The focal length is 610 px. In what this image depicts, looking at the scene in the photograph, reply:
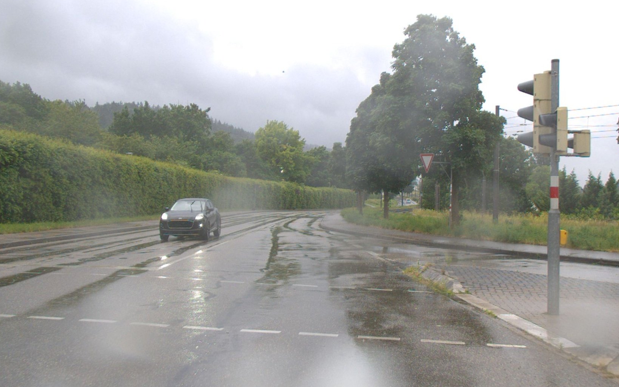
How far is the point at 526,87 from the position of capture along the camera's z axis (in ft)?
29.2

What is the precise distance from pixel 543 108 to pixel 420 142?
17779 mm

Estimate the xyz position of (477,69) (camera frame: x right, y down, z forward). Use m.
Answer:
(7.60, -5.35, 27.31)

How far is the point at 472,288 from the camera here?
10.6 meters

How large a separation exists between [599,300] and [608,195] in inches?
2722

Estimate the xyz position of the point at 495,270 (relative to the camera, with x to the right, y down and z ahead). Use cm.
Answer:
(383, 151, 1246)

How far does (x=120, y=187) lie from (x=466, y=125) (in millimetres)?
21897

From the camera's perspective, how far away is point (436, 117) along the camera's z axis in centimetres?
2553

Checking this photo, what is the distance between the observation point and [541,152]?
8.75m

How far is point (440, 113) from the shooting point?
25.7 metres

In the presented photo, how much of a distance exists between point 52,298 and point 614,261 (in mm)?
14792

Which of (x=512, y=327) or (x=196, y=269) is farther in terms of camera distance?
(x=196, y=269)

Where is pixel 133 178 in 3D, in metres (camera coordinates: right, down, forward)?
(-11.54, -0.92, 40.06)

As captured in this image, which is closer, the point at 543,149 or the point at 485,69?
the point at 543,149

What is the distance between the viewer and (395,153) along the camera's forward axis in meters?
27.6

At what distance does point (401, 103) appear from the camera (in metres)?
26.4

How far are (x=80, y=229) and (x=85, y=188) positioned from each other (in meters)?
6.46

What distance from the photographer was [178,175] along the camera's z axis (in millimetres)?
51522

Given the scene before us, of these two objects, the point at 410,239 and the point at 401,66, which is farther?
the point at 401,66

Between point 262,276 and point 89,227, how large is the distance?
62.9 feet

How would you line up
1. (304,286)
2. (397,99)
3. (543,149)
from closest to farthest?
(543,149)
(304,286)
(397,99)

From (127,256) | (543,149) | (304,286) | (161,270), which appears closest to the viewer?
(543,149)

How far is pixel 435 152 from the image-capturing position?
25.0 metres
